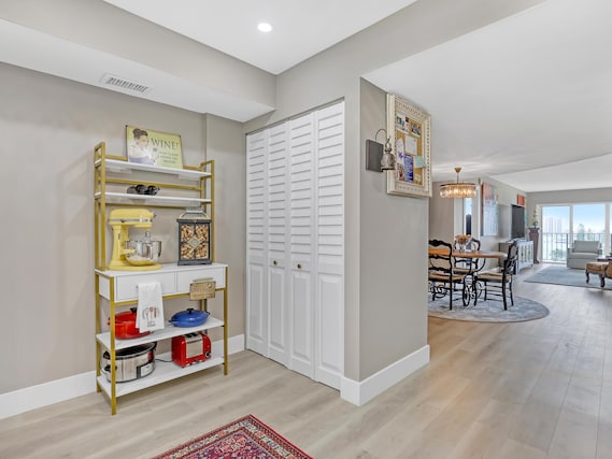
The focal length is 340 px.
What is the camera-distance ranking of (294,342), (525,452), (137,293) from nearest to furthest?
(525,452), (137,293), (294,342)

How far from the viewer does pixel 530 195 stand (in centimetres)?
1164

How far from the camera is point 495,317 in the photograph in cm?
458

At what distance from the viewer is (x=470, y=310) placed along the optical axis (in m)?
4.98

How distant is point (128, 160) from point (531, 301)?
242 inches

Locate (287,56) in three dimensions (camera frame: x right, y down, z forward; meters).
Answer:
(-0.14, -1.35, 2.62)

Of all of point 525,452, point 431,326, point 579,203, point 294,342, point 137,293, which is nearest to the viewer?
point 525,452

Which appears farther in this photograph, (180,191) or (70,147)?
(180,191)

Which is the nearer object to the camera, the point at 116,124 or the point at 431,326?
the point at 116,124

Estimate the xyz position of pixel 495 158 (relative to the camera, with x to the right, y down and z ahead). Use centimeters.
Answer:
(284, -106, 503)

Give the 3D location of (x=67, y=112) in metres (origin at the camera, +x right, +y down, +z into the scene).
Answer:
(-1.71, -0.84, 2.43)

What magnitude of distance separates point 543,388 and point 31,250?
3821mm

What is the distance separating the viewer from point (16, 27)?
1.80 meters

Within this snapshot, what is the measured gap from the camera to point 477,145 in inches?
169

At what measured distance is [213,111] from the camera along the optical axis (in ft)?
9.95

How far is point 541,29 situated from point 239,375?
3.06m

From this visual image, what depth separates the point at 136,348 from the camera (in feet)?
8.51

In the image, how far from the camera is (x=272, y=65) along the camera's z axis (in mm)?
2759

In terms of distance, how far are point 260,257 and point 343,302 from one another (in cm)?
105

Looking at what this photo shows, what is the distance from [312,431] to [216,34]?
2.66 metres

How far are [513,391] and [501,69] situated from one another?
232 cm

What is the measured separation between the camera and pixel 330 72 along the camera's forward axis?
251 cm

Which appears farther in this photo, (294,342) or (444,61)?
(294,342)
